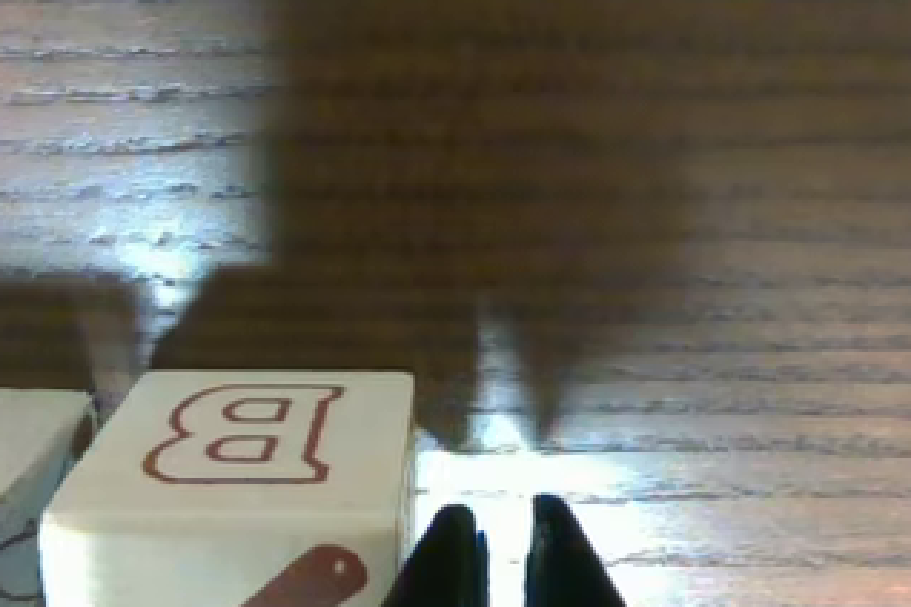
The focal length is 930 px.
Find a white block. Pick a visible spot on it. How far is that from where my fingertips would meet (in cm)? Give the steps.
Where the fingertips would meet: pixel (484, 580), depth ≈ 9.5 cm
White block: pixel (224, 519), depth ≈ 7.9 cm
Forward = object depth - fingertip depth = 7.9 - 9.5 = -1.6 cm
Right of the fingertips ≈ -2.2 cm
Down from the fingertips ≈ -1.1 cm
Distance = sqrt(forward^2 + right^2 + down^2) = sqrt((-1.6)^2 + (-2.2)^2 + (-1.1)^2) = 2.9 cm
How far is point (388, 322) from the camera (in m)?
0.10
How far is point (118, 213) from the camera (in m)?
0.10
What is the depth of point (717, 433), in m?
0.11
